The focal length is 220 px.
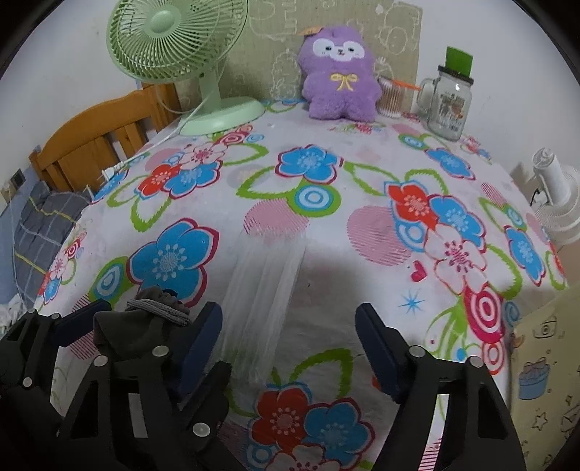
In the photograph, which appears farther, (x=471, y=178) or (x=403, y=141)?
(x=403, y=141)

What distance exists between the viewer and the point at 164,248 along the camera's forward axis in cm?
17.1

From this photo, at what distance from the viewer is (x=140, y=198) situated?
0.22 metres

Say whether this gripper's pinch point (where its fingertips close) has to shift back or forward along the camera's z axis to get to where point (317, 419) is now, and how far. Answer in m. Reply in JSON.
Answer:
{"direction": "back", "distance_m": 0.035}

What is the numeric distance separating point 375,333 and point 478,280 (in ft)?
0.44

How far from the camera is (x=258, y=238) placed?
6.79 inches

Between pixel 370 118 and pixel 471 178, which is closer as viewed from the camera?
pixel 471 178

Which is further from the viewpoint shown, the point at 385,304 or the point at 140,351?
the point at 385,304

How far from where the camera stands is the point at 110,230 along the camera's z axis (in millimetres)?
191

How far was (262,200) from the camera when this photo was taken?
199 mm

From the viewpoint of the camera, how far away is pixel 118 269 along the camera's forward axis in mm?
160

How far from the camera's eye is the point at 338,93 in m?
0.28

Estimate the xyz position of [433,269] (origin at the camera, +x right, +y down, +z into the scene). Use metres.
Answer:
(0.112, 0.016, 0.146)

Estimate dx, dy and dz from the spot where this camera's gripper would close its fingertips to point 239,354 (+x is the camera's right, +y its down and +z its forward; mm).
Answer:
(-30, 26, -10)

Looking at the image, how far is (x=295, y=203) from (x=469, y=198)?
0.21 meters

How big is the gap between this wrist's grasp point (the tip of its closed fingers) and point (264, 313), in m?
0.02

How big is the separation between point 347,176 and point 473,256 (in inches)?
5.90

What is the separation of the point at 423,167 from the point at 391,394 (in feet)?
0.88

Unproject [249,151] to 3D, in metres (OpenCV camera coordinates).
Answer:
(-0.050, -0.124, 0.263)

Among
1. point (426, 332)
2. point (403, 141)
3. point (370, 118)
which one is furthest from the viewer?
point (370, 118)

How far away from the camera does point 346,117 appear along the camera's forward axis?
32.5cm

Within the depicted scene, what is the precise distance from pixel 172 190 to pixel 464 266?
0.30m

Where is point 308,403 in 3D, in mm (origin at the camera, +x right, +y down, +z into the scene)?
(11, 84, 100)

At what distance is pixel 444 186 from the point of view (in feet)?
0.69

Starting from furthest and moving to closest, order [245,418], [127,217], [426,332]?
[127,217] > [426,332] > [245,418]

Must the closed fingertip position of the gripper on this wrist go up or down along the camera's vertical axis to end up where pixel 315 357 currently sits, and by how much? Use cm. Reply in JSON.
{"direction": "down", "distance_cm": 2.6}

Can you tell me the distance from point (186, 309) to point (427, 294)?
161mm
